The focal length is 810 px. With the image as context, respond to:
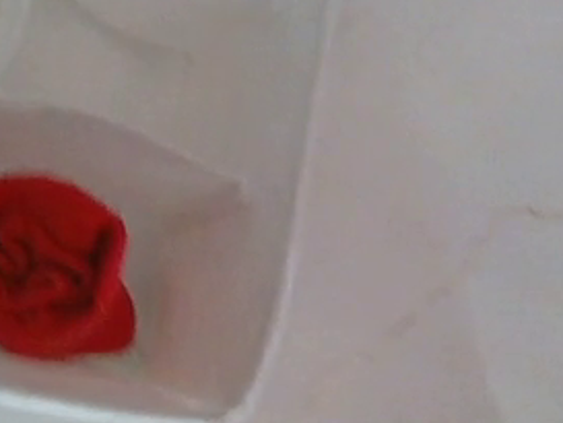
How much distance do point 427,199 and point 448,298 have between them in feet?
0.155

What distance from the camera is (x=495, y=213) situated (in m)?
0.402

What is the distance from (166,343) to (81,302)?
105mm

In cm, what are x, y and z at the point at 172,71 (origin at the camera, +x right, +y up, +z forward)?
(-4.4, 5.5, 33.2)

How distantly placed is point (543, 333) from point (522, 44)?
5.82 inches

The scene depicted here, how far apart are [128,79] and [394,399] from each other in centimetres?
17.7

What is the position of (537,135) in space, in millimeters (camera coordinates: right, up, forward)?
(131, 38, 424)

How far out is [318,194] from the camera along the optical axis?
358 mm

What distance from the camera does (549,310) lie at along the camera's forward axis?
410mm

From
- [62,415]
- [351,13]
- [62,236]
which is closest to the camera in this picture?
[62,236]

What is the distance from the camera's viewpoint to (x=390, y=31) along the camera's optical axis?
15.31 inches

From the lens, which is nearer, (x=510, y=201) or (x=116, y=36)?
(x=116, y=36)

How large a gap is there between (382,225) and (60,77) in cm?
15.2

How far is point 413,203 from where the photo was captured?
37.9 cm

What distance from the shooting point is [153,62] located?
1.079 ft

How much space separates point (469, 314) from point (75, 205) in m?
0.236

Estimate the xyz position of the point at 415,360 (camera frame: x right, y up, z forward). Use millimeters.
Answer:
(61, -68, 366)

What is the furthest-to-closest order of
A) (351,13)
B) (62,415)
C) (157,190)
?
(351,13)
(157,190)
(62,415)

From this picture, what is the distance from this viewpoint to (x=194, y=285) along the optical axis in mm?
311

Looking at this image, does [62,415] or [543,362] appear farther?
[543,362]

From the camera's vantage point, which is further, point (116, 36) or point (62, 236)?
point (116, 36)

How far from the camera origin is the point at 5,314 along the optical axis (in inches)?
7.84

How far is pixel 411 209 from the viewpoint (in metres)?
0.379
